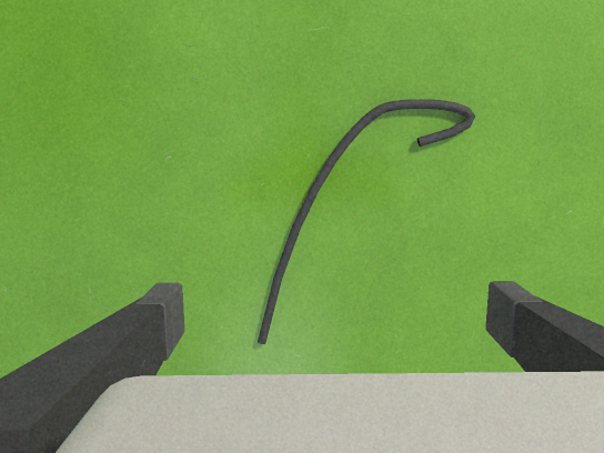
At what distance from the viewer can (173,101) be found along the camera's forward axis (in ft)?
0.805

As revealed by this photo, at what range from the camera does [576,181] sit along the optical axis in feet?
0.839

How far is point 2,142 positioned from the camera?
0.250m

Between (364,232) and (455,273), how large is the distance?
0.060 metres

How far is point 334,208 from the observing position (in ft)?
0.850

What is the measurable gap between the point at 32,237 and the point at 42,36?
0.350ft

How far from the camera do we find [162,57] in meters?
0.240

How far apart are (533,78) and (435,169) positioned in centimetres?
6.9

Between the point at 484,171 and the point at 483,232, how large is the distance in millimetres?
35

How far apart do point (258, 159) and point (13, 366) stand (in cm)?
19.1

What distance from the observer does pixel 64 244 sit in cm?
26.4

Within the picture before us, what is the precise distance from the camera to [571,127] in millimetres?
249

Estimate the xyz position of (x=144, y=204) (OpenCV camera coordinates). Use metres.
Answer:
(-0.086, -0.012, 0.258)

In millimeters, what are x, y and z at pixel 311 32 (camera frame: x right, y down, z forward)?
(5, -100, 237)

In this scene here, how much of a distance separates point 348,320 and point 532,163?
13.7cm

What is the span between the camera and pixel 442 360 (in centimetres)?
28.2

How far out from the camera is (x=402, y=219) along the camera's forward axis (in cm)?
26.1

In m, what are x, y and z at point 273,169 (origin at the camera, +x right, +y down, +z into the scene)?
(-0.015, -0.031, 0.254)
